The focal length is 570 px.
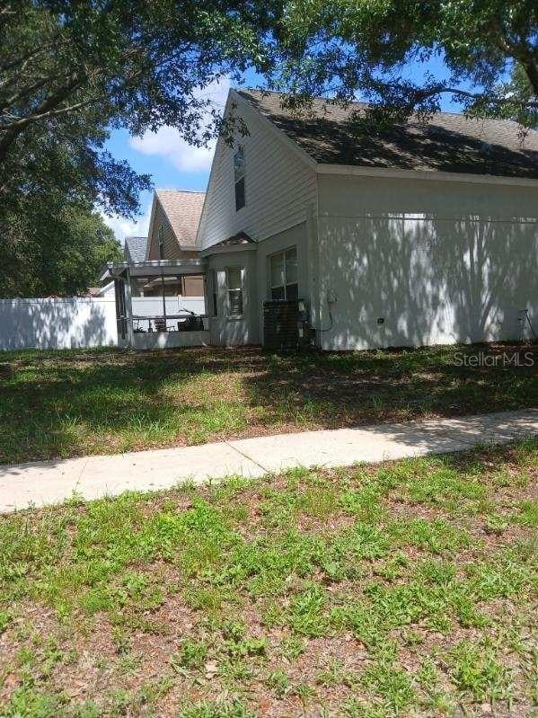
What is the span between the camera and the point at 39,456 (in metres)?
5.45

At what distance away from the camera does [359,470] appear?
4.87 meters

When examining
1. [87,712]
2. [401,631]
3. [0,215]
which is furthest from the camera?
[0,215]

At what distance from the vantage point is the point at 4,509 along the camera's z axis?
4.09 m

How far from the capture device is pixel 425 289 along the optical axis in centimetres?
1314

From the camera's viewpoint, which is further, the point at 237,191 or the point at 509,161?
the point at 237,191

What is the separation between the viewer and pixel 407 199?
12.7 metres

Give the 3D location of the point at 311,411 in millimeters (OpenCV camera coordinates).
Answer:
(525, 648, 7035)

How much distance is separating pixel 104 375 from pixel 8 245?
44.1 feet

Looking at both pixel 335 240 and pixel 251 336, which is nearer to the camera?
pixel 335 240

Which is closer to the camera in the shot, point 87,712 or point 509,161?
point 87,712

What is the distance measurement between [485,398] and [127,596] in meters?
5.98

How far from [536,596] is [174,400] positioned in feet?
18.0

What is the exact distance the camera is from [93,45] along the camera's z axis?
25.3 ft

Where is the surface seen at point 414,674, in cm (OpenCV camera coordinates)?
(65, 142, 254)

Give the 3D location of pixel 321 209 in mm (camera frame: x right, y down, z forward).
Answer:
(1109, -3173, 12031)

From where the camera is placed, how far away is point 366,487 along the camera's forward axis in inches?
176

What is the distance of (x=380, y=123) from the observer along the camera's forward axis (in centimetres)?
1135

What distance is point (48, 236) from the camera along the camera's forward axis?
1722 cm

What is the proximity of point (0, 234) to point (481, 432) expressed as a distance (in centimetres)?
1941

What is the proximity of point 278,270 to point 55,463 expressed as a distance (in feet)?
34.0

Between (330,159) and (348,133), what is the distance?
2.16 meters

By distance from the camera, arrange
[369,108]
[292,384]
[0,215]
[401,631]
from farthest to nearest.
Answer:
[0,215] → [369,108] → [292,384] → [401,631]
